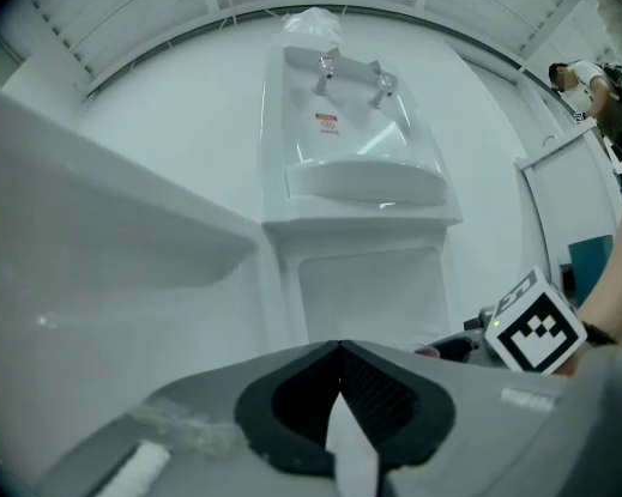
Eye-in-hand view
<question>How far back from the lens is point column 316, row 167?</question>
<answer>approximately 6.3in</answer>
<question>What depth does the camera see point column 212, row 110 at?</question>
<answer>approximately 28.1in</answer>
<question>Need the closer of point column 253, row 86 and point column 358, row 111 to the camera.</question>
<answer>point column 358, row 111</answer>
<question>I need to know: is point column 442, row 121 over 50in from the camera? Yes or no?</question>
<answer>no</answer>
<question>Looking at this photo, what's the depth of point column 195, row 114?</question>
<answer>approximately 28.4in</answer>
